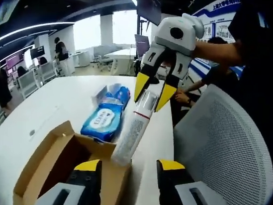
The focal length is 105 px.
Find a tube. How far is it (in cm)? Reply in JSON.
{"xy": [134, 128], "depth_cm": 14.4}
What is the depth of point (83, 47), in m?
4.122
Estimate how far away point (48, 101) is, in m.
0.541
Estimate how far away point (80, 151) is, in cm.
25.7
